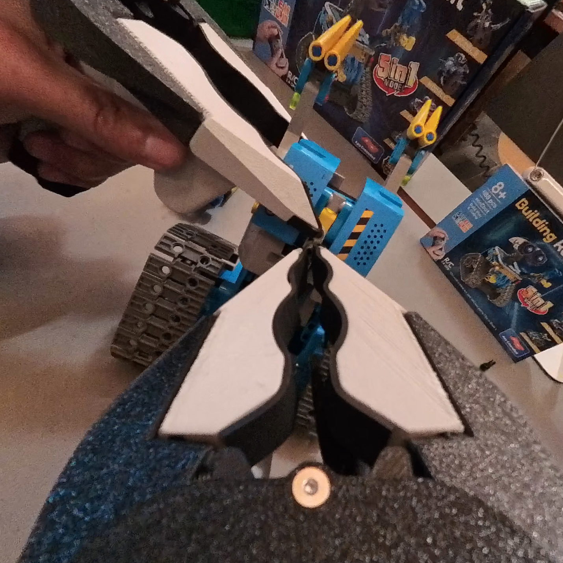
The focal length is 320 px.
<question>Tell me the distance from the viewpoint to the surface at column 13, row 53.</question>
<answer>0.128 m</answer>
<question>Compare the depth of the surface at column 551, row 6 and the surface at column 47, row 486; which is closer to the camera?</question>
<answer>the surface at column 47, row 486</answer>
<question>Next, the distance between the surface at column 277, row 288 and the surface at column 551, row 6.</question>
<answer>1.548 m</answer>
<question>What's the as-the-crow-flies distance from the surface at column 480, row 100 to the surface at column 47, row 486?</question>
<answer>2.297 m</answer>
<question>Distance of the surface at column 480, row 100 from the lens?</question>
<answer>1.709 m</answer>
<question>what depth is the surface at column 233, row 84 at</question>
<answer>0.170 m</answer>
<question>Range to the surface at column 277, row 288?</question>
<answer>0.106 m</answer>
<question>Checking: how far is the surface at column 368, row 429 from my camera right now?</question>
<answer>0.065 m</answer>
